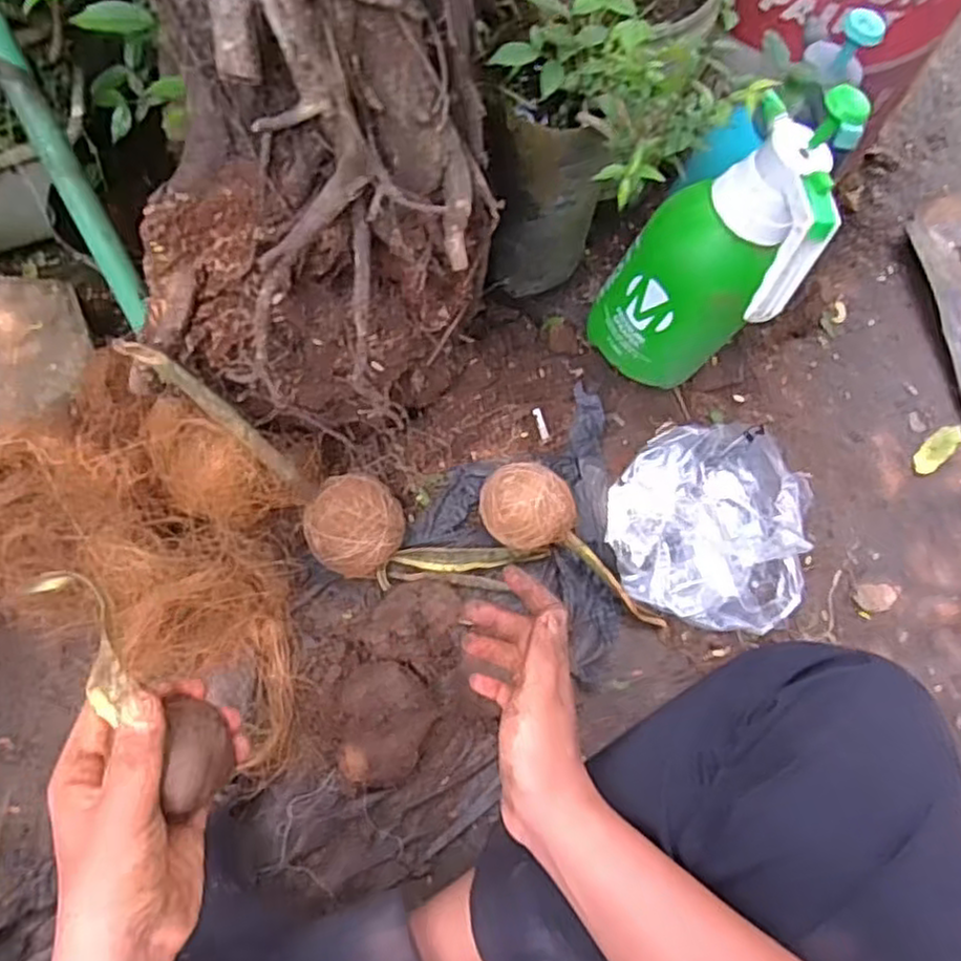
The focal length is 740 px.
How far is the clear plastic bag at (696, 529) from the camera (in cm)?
71.3
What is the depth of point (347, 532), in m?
0.616
